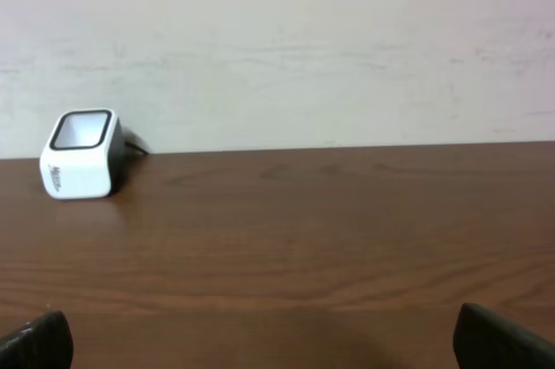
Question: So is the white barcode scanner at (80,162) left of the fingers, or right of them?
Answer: left

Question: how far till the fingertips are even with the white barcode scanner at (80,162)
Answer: 0.378 m

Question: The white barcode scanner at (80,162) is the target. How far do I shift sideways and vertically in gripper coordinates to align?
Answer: 0.223 m to the left; 0.074 m down

